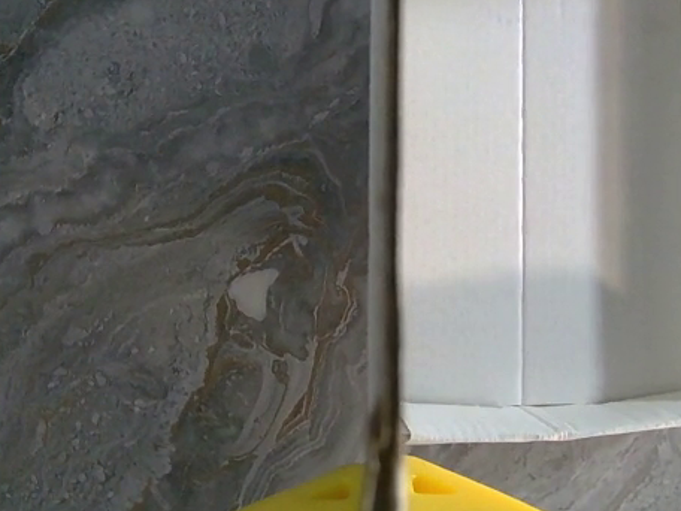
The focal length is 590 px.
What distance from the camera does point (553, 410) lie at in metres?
0.22

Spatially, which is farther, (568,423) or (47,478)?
(47,478)

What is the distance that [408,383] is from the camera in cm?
21.4

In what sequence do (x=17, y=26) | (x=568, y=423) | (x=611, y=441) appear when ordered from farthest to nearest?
(x=17, y=26), (x=611, y=441), (x=568, y=423)

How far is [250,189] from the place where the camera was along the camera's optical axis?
24.5 centimetres

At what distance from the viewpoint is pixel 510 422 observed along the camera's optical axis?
0.21 meters

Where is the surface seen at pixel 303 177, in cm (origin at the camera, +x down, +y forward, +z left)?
(-3.2, 24.4, 1.5)

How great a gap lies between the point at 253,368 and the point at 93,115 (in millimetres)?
125

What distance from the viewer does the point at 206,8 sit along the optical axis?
9.90 inches

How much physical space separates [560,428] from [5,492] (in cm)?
22.2

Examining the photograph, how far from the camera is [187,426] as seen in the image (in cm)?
23.9

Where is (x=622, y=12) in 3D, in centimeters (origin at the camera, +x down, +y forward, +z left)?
(-9.9, 23.4, -11.4)

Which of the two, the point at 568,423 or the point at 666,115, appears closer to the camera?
the point at 568,423

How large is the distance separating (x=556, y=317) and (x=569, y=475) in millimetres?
66

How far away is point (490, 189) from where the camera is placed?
223mm

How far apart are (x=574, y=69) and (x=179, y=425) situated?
213 mm

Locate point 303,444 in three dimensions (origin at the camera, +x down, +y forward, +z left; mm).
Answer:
(77, 236, 15)

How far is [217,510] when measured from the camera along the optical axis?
236mm

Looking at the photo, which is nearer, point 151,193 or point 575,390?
point 575,390

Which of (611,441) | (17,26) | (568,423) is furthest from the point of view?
(17,26)

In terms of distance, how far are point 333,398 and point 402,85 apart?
0.411 ft

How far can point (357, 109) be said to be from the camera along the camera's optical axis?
24.5 cm

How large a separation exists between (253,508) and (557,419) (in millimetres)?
167
